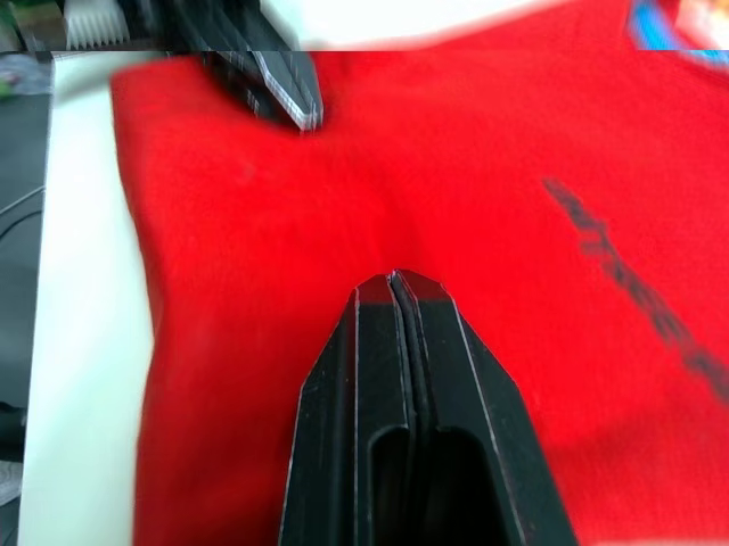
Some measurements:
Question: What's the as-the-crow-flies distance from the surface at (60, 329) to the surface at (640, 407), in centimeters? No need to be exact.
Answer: 13 centimeters.

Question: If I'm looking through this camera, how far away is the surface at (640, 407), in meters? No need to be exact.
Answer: 0.08 meters.

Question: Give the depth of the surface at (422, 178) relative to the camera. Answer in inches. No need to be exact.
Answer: 5 inches.

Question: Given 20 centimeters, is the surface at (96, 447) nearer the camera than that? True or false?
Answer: True.

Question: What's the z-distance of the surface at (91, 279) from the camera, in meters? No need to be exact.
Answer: 0.12 meters.

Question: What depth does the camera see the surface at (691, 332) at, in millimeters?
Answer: 92 millimeters.

